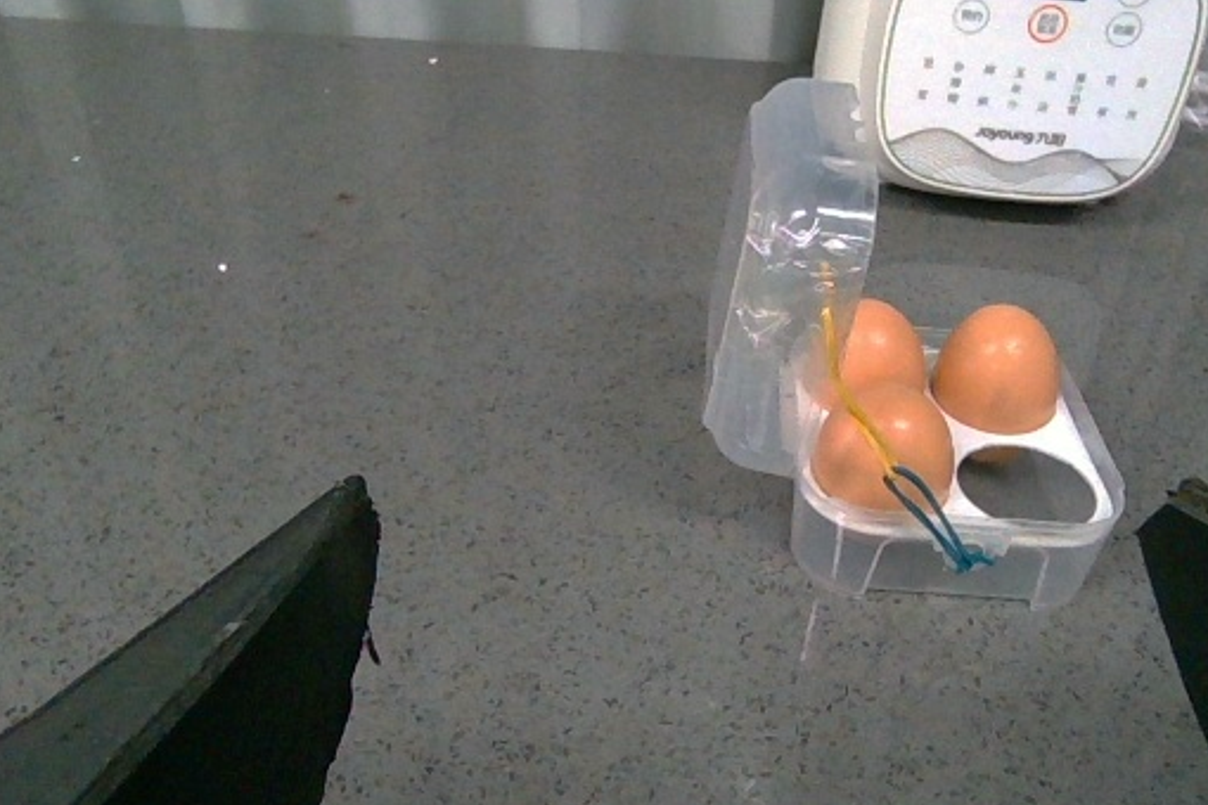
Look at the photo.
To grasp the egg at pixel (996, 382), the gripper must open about 0.04 meters.
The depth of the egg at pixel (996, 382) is 0.31 meters.
